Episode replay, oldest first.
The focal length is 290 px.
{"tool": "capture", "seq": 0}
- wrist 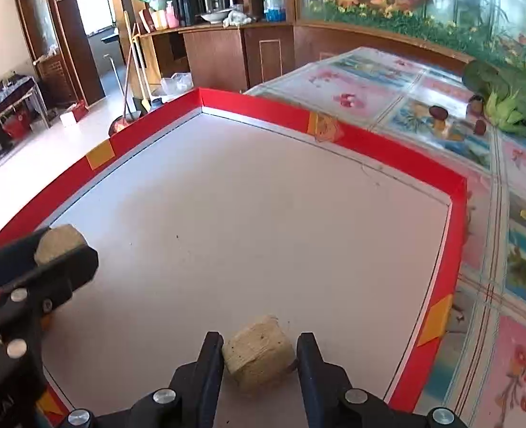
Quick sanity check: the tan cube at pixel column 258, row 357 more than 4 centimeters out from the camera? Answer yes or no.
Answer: Yes.
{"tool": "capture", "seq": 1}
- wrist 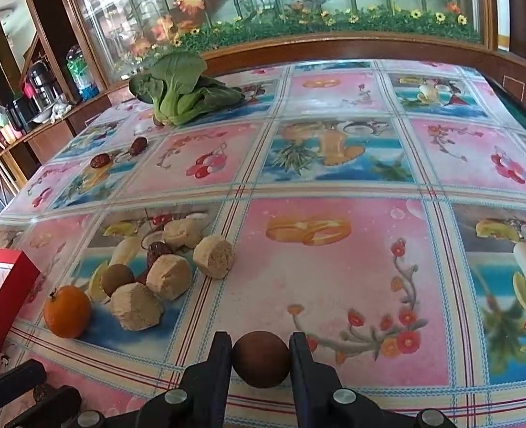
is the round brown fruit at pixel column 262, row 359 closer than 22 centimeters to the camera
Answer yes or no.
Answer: Yes.
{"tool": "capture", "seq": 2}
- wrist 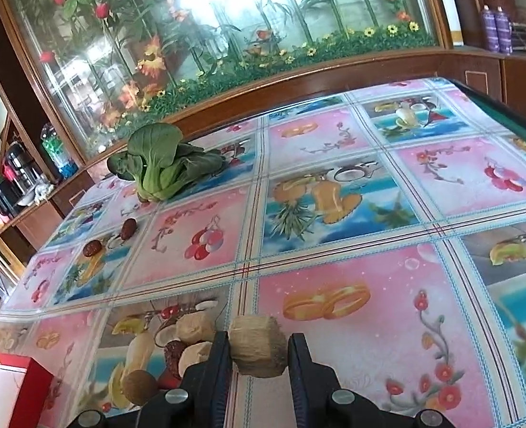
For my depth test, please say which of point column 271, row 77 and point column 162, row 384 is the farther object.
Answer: Point column 271, row 77.
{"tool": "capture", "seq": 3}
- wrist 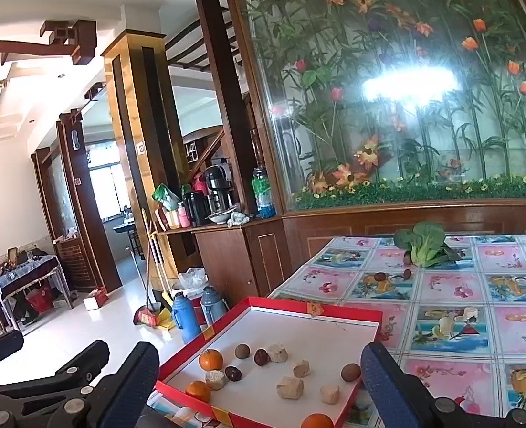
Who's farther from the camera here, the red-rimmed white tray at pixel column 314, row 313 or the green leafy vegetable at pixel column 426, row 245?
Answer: The green leafy vegetable.
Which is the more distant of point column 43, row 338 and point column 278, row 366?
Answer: Point column 43, row 338.
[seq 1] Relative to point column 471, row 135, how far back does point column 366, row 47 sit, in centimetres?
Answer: 72.8 centimeters.
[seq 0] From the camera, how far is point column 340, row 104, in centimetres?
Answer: 33.1 centimeters.
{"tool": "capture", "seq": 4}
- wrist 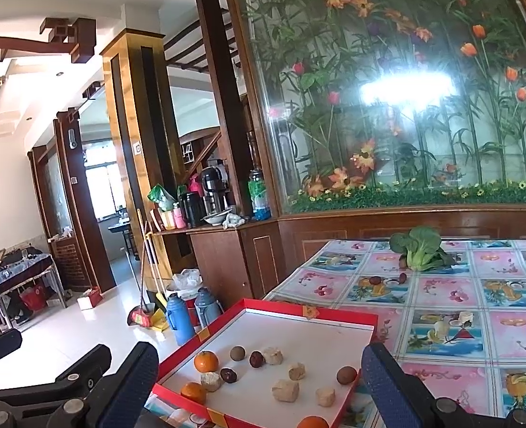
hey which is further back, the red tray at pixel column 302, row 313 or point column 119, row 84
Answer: Point column 119, row 84.
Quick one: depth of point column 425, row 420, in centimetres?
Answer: 6.1 centimeters.
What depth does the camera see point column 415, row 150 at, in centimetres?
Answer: 139.8 centimeters.
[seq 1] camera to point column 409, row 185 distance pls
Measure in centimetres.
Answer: 20.1 centimeters.
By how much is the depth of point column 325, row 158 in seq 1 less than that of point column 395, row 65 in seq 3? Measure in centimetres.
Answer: 108.1 centimeters.
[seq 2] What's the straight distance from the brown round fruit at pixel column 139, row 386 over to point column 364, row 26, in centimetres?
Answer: 137.0 centimeters.
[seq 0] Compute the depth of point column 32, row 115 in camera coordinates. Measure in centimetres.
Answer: 282.7 centimeters.
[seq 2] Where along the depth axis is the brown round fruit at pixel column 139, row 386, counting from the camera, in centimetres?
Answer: 14.1 centimeters.
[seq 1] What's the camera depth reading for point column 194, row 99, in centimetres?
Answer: 37.2 centimeters.
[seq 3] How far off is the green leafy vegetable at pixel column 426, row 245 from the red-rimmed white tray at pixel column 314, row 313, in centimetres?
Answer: 32.6 centimeters.
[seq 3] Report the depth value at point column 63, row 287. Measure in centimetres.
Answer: 305.9 centimeters.
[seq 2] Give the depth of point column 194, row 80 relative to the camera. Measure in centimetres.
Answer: 118.2 centimeters.
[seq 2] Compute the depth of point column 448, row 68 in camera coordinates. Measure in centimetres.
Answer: 97.4 centimeters.
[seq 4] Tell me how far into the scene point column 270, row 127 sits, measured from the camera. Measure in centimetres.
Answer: 176.5 centimeters.
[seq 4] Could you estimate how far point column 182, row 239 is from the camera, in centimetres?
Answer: 236.1 centimeters.
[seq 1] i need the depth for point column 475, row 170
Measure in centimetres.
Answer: 20.4 centimeters.
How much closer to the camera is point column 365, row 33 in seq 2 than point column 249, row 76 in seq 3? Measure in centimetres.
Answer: 67.0 centimeters.
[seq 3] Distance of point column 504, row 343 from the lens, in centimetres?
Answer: 28.4 centimeters.
